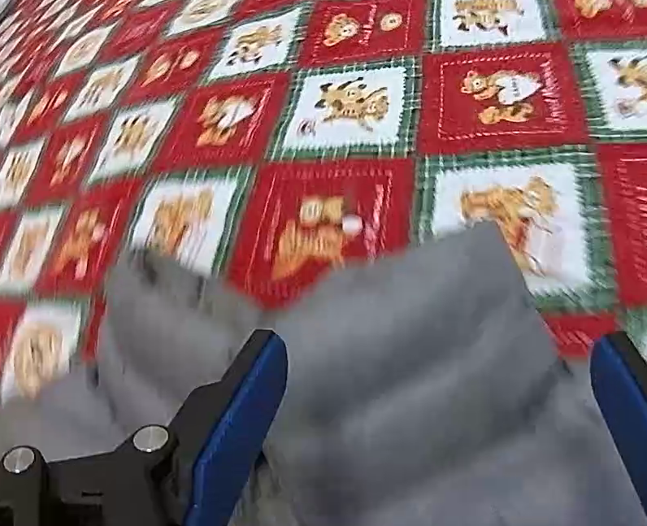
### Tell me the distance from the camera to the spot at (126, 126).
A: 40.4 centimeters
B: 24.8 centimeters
A

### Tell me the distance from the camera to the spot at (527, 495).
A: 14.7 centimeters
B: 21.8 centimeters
A

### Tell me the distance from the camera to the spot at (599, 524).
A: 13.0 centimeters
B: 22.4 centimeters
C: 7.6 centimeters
A

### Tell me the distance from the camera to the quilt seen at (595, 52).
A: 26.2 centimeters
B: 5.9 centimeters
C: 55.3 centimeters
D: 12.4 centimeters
A

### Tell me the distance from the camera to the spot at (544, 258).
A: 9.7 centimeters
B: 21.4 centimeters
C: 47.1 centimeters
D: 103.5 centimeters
B

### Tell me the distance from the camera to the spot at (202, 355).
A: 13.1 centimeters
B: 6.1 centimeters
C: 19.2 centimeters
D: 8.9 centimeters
C

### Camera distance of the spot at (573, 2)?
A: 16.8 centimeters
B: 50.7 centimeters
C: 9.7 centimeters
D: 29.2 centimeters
D

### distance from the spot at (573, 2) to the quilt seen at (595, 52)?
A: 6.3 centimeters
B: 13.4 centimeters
A

